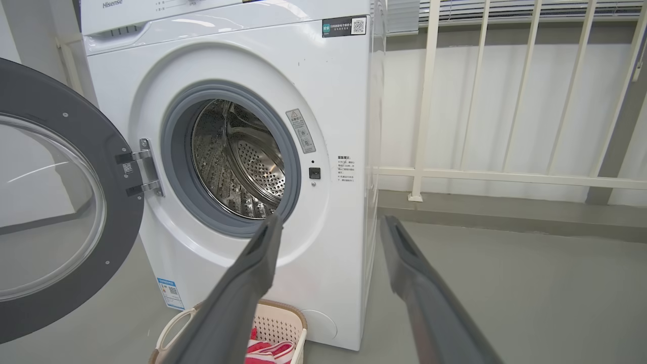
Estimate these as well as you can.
* **excess range of the spot at [468, 180] relative to the spot at [43, 175]:** 0.99m
* **line length the spot at [149, 126] to the white railing at [426, 101]:** 1.12m
